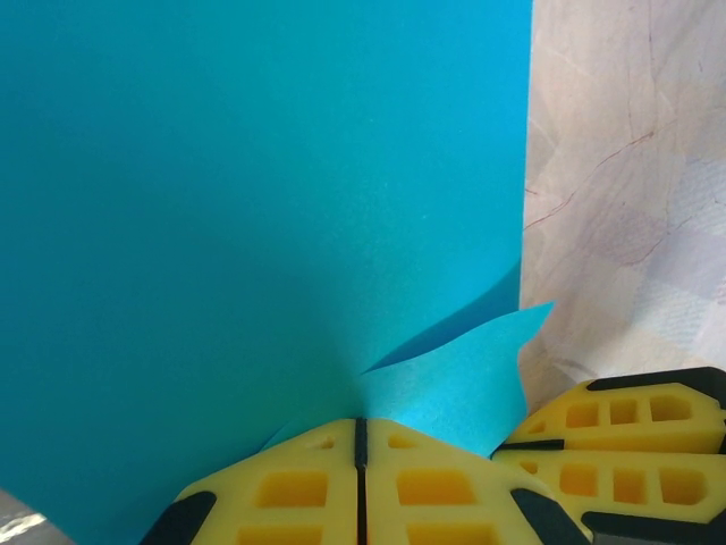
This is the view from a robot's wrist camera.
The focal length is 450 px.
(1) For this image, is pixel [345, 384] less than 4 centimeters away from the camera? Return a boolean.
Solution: false
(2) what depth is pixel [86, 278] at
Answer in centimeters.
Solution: 4.9 centimeters
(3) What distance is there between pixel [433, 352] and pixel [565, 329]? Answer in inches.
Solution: 2.5 inches
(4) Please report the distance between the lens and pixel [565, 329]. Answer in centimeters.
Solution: 14.0 centimeters
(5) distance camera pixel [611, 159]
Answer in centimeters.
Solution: 11.2 centimeters
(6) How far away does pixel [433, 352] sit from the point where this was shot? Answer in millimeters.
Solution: 97 millimeters
